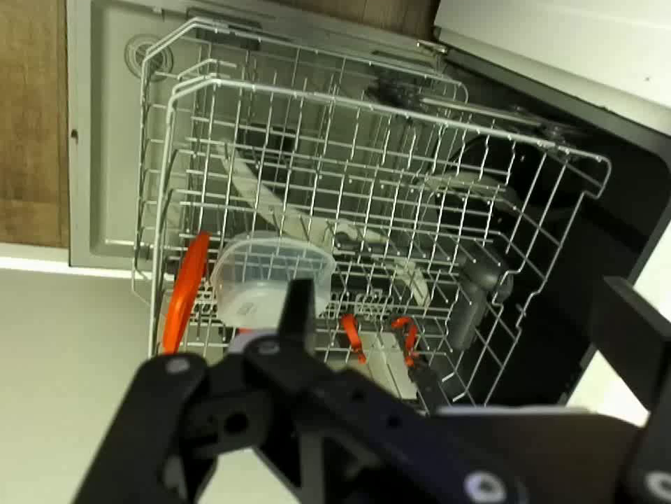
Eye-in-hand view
### Please tell me the depth of the upright orange-red disc at pixel x=184, y=293 as seen from the camera. (in cm)
68.5 cm

### Given 70 cm, is the surface at x=29, y=398 nearer the camera than that? Reply YES or NO.
NO

### How much distance separates the camera from the surface at x=321, y=68 (cm)?
109.4 cm

### Which is the far one, the surface at x=356, y=73 or the surface at x=477, y=404?
The surface at x=356, y=73

### what is distance of the surface at x=665, y=74 to the camera
(in cm)
54.9 cm

### I'd like the distance from the camera to the surface at x=621, y=360. (in cm)
13.8 cm

### What's the depth to the surface at x=526, y=275 (cm)?
81.3 cm

